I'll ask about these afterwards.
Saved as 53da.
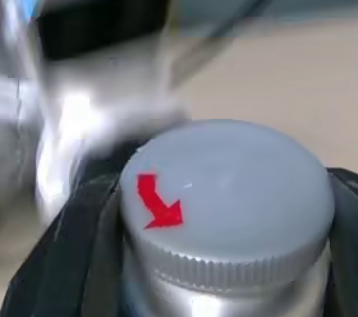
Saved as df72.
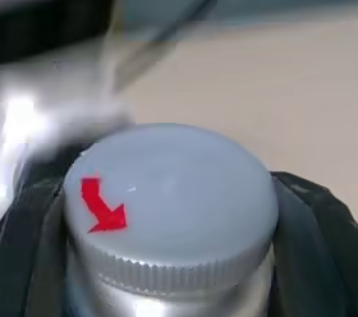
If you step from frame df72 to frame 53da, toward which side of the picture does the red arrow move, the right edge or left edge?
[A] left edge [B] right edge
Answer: [B] right edge
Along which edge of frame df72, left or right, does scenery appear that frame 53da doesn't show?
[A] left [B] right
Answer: [B] right
